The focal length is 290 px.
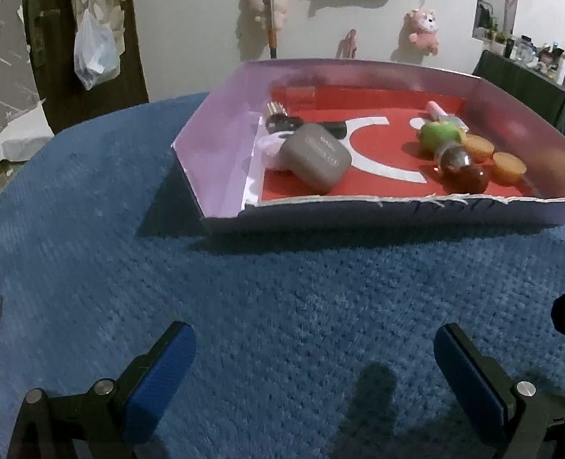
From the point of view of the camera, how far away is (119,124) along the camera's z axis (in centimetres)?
38.4

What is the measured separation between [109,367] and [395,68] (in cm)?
39.6

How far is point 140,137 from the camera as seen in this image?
13.06 inches

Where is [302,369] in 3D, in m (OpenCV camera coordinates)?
(0.008, 0.066, 0.126)

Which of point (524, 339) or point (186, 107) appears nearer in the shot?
point (524, 339)

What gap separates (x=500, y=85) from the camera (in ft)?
3.45

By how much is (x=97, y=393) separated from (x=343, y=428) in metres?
0.10

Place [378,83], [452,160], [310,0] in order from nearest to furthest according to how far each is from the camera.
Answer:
[452,160] < [378,83] < [310,0]

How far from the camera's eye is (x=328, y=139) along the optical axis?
0.21 metres

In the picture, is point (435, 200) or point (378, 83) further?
point (378, 83)

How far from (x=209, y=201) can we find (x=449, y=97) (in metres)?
0.33

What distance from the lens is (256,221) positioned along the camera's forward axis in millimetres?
171

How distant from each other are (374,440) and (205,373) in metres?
0.09

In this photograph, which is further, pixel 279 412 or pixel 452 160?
pixel 452 160

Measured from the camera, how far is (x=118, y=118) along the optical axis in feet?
1.35

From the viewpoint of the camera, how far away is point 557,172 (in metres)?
0.18

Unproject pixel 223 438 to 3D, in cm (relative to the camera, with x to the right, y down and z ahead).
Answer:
(-2.9, 9.1, 10.3)

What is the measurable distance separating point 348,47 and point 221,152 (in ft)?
4.42

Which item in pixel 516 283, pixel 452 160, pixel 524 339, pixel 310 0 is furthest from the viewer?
pixel 310 0

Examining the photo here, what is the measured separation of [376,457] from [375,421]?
0.02 m

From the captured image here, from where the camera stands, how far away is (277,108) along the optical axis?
11.32 inches

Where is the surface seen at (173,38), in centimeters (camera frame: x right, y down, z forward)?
(-57.4, -95.9, 115.9)

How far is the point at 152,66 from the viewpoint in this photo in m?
1.25
